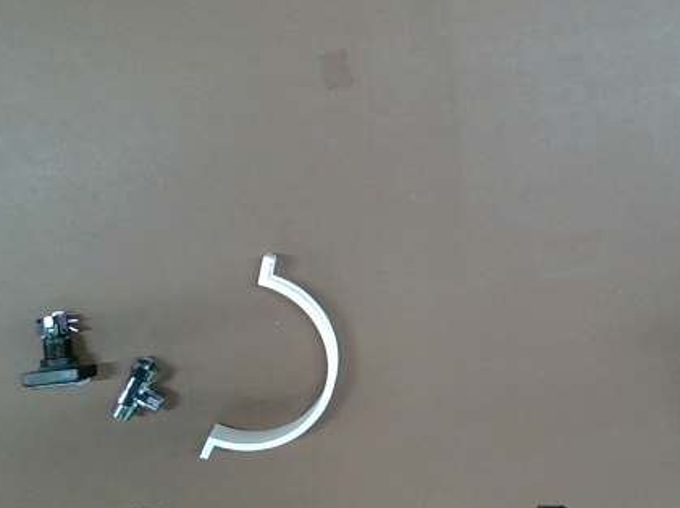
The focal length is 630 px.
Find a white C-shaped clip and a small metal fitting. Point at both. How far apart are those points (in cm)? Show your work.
White C-shaped clip: at (331, 360), depth ~ 55.2 cm
Small metal fitting: at (142, 392), depth ~ 55.8 cm
Difference in the image plane ~ 17.3 cm
Depth difference = 55.8 - 55.2 = 0.6 cm
Distance = sqrt(difference in the image plane**2 + depth difference**2) = sqrt(17.3**2 + 0.6**2) = 17.3 cm
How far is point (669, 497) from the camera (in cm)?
59.3
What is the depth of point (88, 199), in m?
0.54
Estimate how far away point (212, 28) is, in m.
0.52
